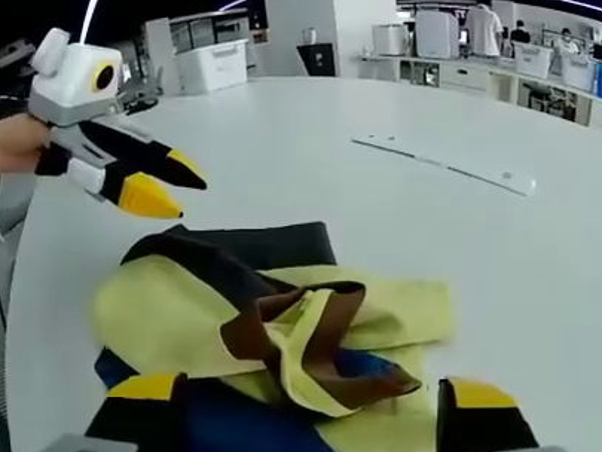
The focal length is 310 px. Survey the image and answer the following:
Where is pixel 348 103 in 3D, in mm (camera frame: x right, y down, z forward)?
(122, -320, 765)

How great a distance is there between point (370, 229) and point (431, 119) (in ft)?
1.39

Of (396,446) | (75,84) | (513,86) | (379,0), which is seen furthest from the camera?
(379,0)

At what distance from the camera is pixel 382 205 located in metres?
0.33

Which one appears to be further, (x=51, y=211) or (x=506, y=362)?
(x=51, y=211)

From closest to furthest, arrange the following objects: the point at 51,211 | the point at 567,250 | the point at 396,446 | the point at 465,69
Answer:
the point at 396,446 < the point at 567,250 < the point at 51,211 < the point at 465,69

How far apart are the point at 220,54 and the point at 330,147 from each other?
3.606 feet

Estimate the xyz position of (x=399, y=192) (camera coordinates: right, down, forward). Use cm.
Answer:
(11.3, -3.9, 34.7)

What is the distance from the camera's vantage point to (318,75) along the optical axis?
249.4 cm

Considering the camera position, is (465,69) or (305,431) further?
(465,69)

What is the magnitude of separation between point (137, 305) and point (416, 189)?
31.1cm

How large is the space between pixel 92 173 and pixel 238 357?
0.16 metres

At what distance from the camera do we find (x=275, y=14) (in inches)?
106.91

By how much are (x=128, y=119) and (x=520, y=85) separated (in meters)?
4.24

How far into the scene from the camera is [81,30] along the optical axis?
366.0cm

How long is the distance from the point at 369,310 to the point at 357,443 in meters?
0.09

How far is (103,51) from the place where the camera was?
192 mm

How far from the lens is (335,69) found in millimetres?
2544

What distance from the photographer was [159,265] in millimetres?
218

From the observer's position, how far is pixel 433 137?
49.1 centimetres

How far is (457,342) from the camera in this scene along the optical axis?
0.18 m

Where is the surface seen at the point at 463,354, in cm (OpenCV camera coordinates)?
(10.3, 8.2, 16.9)
